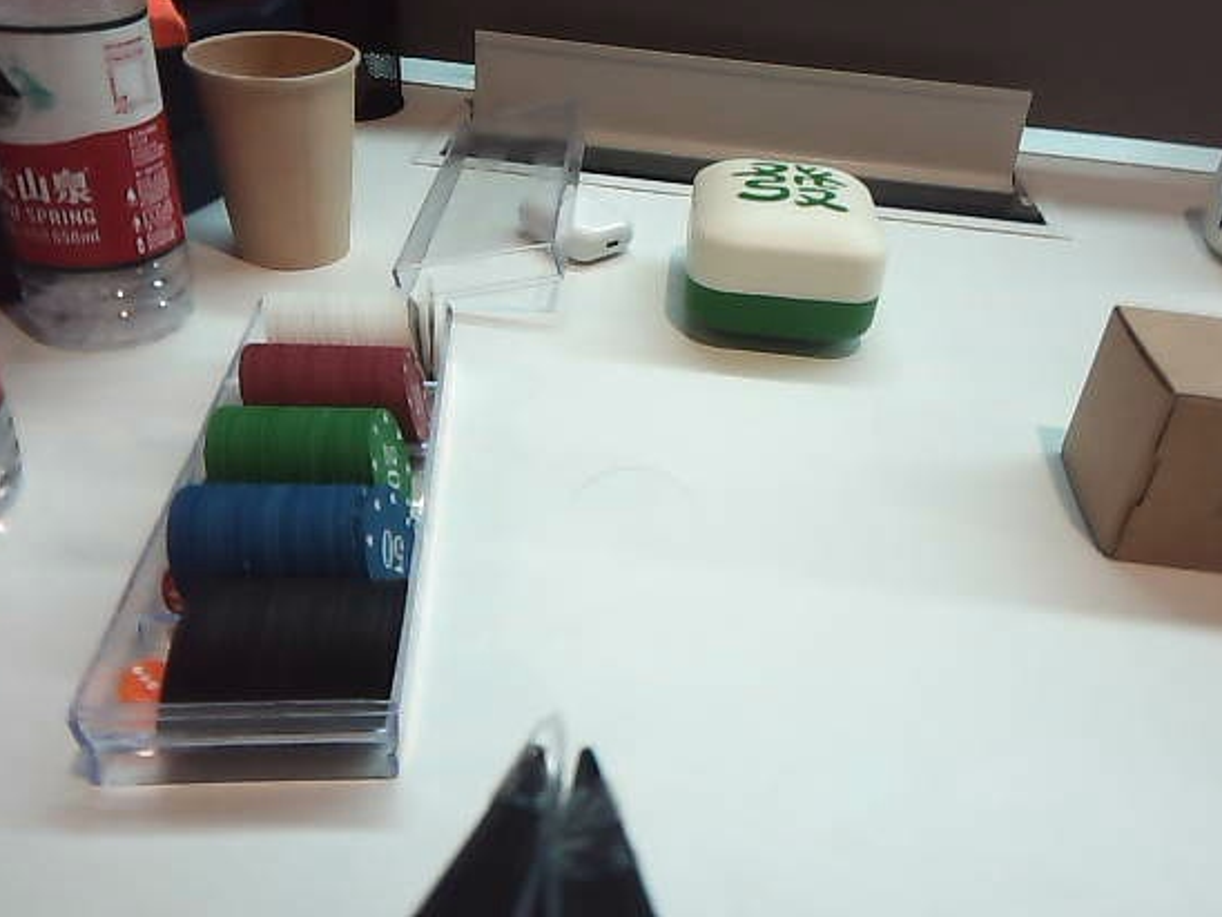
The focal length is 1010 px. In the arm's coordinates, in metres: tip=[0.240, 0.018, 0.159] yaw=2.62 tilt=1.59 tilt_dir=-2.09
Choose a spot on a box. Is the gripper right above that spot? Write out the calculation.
Box: pixel (1207, 438)
Spot straight below the gripper: below the image
Error right in the image ≈ 0.191 m
Error up in the image ≈ 0.218 m
Image right, in the arm's axes = (cos(yaw), sin(yaw)) = (cos(2.62), sin(2.62)) = (-0.867, 0.498)
Image up, in the arm's axes = (-sin(yaw), cos(yaw)) = (-0.498, -0.867)
Move = error right × image right + error up × image up = 0.191 × (-0.867, 0.498) + 0.218 × (-0.498, -0.867) = (-0.274, -0.094) m
New position = tip + move = (0.240, 0.018) + (-0.274, -0.094) = (-0.034, -0.076) m
Distance to move = √((-0.274)² + (-0.094)²) = 0.290 m
Lined up (within 0.02 m)? 0.290 ≥ 0.02, so no
